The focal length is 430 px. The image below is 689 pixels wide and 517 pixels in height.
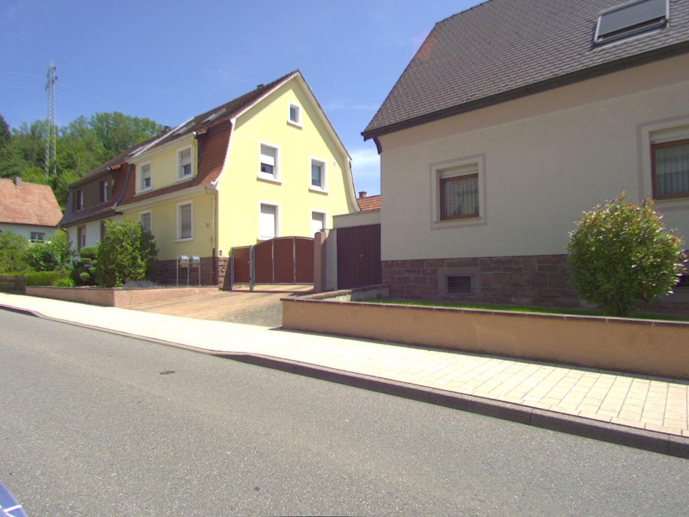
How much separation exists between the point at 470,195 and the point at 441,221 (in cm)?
94

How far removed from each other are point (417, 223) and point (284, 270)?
18.9ft

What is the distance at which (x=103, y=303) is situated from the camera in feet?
45.5

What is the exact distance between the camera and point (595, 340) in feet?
18.2

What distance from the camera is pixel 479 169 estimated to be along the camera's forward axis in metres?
10.5

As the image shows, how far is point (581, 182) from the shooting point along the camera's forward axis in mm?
9015

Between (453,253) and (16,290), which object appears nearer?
(453,253)

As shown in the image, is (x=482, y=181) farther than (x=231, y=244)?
No

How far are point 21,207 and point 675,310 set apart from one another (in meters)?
59.7

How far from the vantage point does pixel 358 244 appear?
13.3 meters

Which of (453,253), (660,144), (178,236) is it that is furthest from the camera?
(178,236)

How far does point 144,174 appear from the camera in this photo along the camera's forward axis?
69.7 feet

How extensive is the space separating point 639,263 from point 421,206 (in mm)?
5529

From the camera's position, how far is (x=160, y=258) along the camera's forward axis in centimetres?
1960

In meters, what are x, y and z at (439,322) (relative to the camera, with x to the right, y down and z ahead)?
(1.47, 0.97, 6.82)

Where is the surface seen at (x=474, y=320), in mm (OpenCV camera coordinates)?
(1901, 886, 6469)

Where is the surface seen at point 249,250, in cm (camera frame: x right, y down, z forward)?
(-374, -31, 1658)

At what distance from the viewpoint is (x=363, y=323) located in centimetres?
763

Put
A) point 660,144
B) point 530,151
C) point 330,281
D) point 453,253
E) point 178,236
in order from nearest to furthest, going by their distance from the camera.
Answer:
1. point 660,144
2. point 530,151
3. point 453,253
4. point 330,281
5. point 178,236

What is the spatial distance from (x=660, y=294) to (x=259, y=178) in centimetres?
1517

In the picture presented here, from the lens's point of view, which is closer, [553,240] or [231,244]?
[553,240]

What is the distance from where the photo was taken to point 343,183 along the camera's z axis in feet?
76.9

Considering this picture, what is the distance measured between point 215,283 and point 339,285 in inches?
227
